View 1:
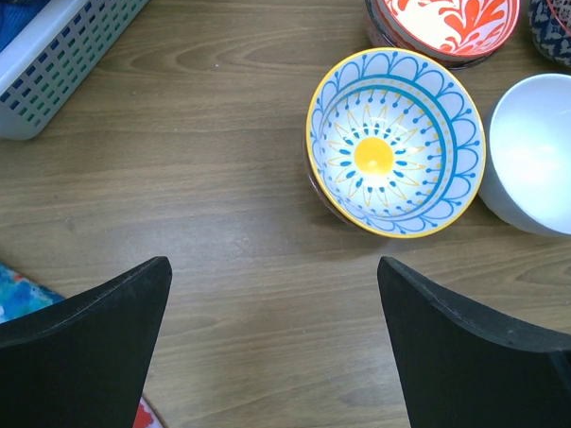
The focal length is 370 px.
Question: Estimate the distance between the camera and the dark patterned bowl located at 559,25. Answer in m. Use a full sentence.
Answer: By my estimate, the dark patterned bowl located at 559,25 is 0.286 m from the camera.

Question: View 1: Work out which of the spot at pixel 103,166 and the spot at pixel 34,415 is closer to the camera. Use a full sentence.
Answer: In the depth comparison of the spot at pixel 103,166 and the spot at pixel 34,415, the closer one is the spot at pixel 34,415.

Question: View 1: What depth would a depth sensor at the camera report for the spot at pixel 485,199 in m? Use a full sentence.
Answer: The spot at pixel 485,199 has a depth from the camera of 0.272 m.

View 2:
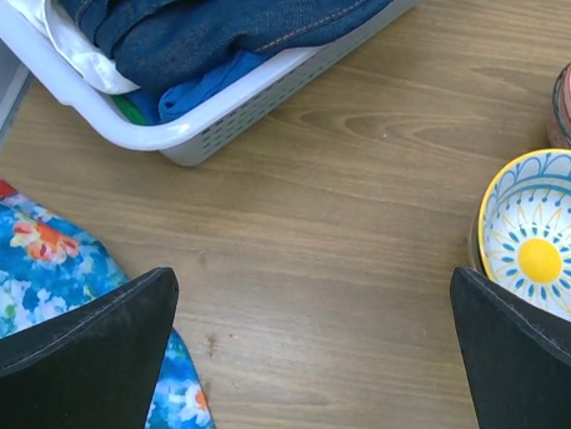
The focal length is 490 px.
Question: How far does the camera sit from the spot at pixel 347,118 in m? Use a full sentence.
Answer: The distance between the camera and the spot at pixel 347,118 comes out to 0.397 m.

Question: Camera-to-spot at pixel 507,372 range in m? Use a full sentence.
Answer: Measured from the camera, the spot at pixel 507,372 is 0.099 m away.

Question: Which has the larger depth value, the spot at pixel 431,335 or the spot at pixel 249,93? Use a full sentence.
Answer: Of the spot at pixel 431,335 and the spot at pixel 249,93, the one with the larger depth is the spot at pixel 431,335.

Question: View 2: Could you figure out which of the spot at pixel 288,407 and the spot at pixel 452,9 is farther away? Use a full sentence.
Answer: Of the spot at pixel 288,407 and the spot at pixel 452,9, the more remote from the camera is the spot at pixel 452,9.

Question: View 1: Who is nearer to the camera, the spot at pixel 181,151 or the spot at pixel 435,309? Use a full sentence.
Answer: Between the spot at pixel 435,309 and the spot at pixel 181,151, the nearer to the camera turns out to be the spot at pixel 435,309.

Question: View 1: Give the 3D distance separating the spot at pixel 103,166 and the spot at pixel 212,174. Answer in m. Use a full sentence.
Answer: In the real scene, the spot at pixel 103,166 and the spot at pixel 212,174 are separated by 0.083 m, point to point.

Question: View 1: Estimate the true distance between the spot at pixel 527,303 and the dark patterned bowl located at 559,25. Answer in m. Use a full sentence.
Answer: From the spot at pixel 527,303 to the dark patterned bowl located at 559,25 it is 0.222 m.

